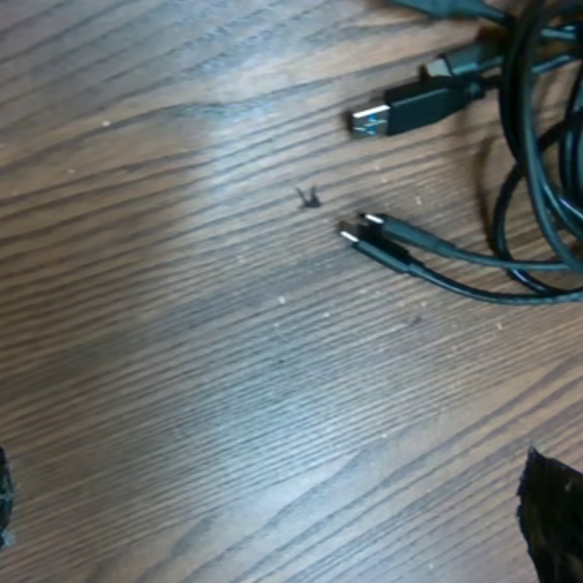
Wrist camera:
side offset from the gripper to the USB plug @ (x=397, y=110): 4.2 cm to the right
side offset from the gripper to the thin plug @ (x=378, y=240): 3.9 cm to the right
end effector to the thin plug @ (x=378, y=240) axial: 11.2 cm
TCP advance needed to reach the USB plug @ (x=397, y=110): 11.5 cm
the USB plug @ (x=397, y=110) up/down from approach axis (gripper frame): 4.9 cm up
